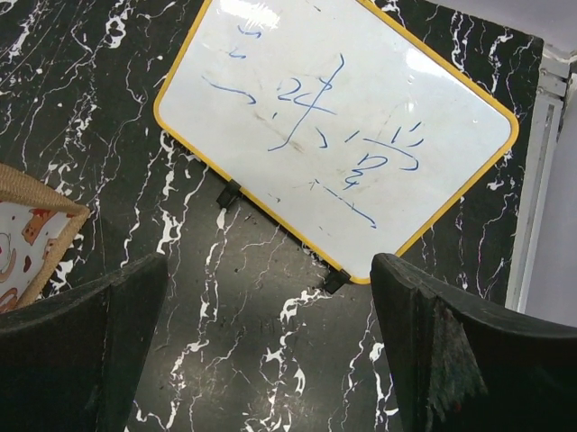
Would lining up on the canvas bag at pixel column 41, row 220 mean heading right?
No.

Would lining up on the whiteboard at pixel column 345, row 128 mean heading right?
Yes.

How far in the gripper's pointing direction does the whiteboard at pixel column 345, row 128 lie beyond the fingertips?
192 millimetres.

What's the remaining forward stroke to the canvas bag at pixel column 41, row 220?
132 millimetres.

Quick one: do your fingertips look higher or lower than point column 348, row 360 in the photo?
Higher.

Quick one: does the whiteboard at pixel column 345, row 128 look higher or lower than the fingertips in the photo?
Higher.

